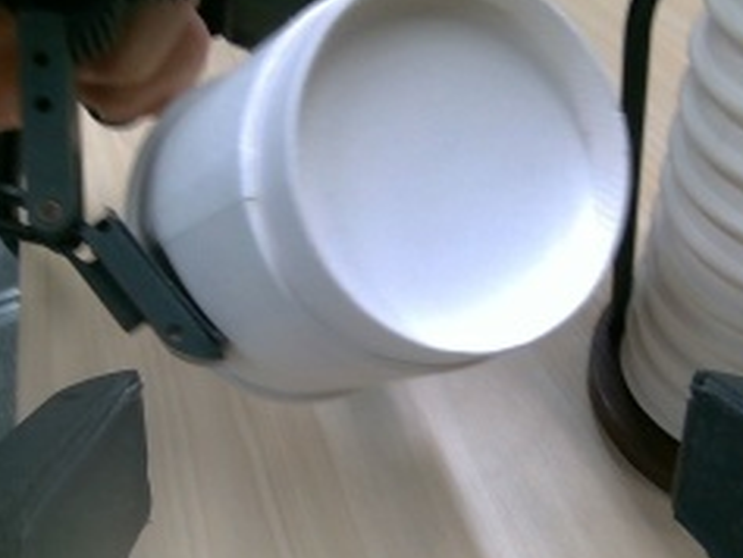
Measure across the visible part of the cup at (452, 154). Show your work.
True span ~ 8.4 cm
Edges: (201, 304), (600, 67)
Span in pixels = sqrt((600 - 201)**2 + (304 - 67)**2) = 464 px
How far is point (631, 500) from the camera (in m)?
0.204
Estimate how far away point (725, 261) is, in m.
0.153
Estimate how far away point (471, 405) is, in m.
0.233
